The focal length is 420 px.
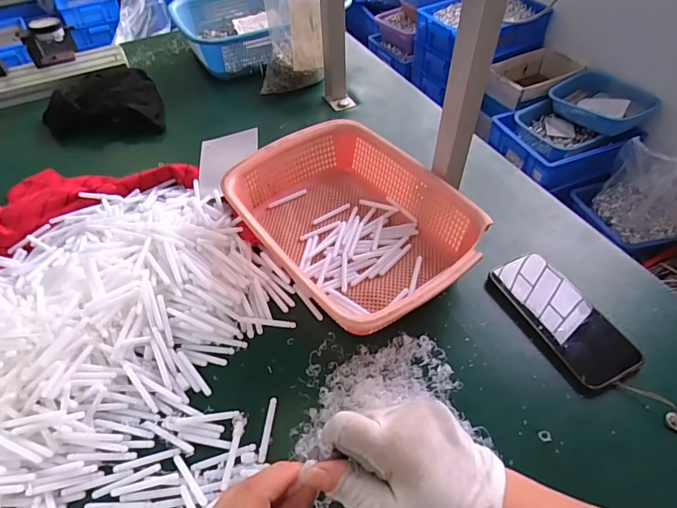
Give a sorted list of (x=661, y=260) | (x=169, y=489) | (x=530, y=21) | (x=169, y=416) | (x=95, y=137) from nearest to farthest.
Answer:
(x=169, y=489) → (x=169, y=416) → (x=95, y=137) → (x=661, y=260) → (x=530, y=21)

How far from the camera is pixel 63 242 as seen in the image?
53.8 centimetres

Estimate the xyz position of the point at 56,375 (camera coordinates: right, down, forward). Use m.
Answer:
(-0.267, 0.115, 0.400)

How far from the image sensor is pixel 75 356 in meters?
0.416

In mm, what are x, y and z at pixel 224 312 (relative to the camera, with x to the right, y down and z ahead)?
(-128, 65, 472)

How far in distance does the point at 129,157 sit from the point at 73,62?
0.935 ft

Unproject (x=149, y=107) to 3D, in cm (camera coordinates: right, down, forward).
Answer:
(-32.4, -25.2, 72.4)

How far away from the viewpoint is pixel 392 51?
5.625 feet

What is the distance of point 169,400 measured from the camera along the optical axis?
0.421 metres

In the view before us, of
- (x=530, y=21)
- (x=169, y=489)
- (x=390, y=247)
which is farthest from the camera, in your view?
(x=530, y=21)

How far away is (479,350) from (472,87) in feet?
0.901

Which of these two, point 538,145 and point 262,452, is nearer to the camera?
point 262,452

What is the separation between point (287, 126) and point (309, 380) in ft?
1.473

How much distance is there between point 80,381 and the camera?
40.8 centimetres

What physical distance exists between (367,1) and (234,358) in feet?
6.171

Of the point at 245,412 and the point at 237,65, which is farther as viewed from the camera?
the point at 237,65

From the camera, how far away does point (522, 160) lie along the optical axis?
1318 mm

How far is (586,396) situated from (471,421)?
0.387ft

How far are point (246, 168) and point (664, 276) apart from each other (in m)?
1.215

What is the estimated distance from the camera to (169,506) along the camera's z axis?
14.25 inches

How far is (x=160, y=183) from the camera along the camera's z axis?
60.9 centimetres

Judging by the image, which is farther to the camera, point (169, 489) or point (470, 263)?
point (470, 263)

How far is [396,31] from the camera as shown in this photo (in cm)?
165.8
